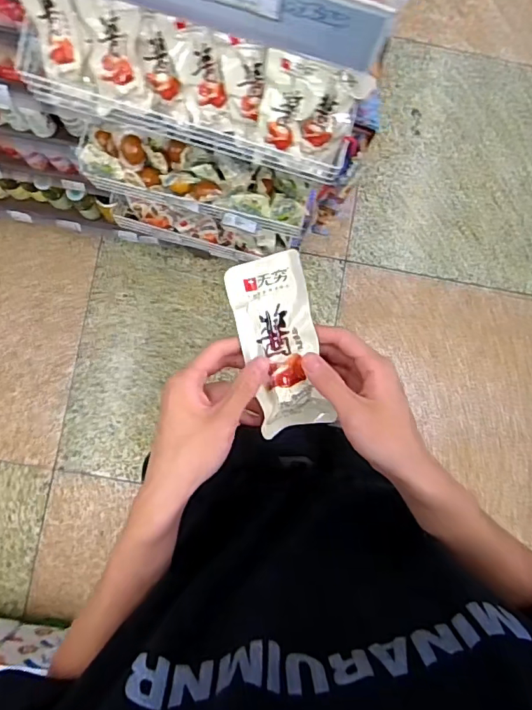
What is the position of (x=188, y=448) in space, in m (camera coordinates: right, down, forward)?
(-0.062, 0.075, 0.398)

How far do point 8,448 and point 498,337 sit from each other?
1.64 metres

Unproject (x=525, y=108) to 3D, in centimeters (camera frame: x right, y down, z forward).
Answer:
(91.2, -86.7, 169.7)

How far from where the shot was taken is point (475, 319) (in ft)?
5.48

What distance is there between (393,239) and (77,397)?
116.8 cm

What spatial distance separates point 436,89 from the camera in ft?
5.59

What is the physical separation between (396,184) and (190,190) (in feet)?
3.55

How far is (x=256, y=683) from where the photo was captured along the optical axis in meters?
0.30

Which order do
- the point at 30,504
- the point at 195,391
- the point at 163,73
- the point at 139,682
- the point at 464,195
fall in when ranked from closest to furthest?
the point at 139,682
the point at 195,391
the point at 163,73
the point at 30,504
the point at 464,195

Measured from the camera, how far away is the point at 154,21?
55.0 centimetres

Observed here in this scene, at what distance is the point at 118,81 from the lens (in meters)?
0.59

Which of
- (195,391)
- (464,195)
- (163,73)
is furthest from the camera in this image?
(464,195)

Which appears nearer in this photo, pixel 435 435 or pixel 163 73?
pixel 163 73

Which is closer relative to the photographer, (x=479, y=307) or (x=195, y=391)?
(x=195, y=391)

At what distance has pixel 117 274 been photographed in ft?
5.30

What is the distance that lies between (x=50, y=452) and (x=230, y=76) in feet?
4.32

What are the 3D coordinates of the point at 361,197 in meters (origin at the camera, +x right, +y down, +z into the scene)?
(0.327, -0.542, 1.675)

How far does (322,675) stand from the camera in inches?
12.34

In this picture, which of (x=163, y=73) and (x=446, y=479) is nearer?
(x=446, y=479)

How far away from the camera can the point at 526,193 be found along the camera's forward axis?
169.8cm

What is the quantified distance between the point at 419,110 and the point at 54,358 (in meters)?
1.49

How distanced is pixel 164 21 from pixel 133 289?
3.701ft

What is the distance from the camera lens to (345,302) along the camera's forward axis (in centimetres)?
165.1
